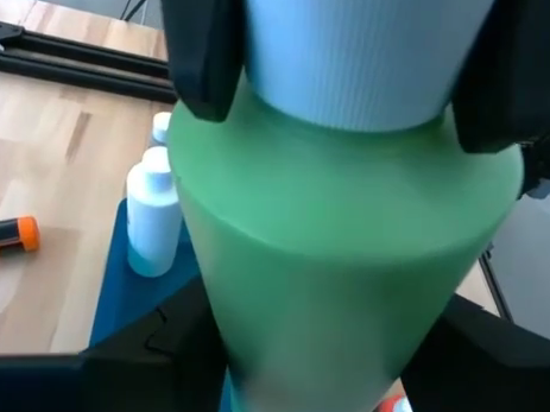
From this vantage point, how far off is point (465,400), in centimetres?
Around 6.5 centimetres.
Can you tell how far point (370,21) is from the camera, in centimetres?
It's about 3.3 centimetres away.
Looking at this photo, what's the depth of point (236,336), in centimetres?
That's 6.6 centimetres.
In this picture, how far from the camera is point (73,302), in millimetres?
372 millimetres.
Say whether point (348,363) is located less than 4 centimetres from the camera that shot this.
no
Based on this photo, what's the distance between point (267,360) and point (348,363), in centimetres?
Estimated: 1.3 centimetres.
